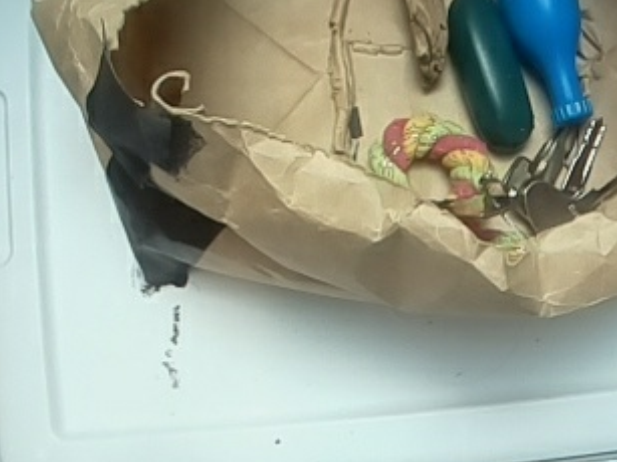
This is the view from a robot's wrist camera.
Distance of point (527,398) from the lens? Reply in plain English.
In this image, the depth of point (527,398) is roughly 282mm.
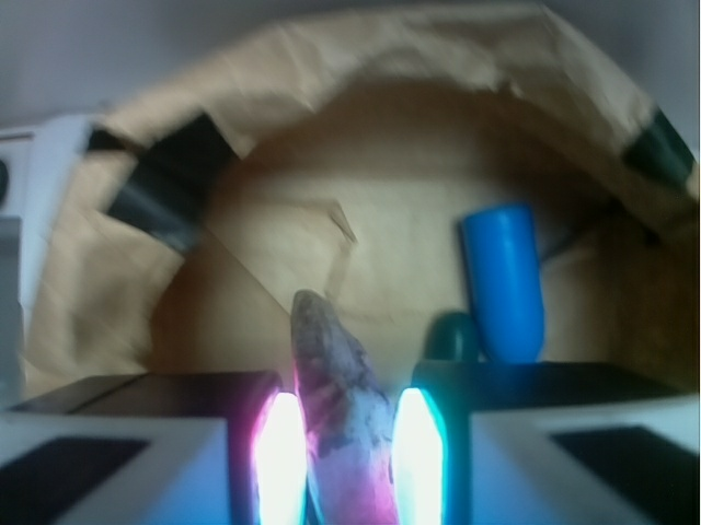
Distance of point (650,132) from the lens? Reply in plain English.
In this image, the depth of point (650,132) is roughly 95mm.
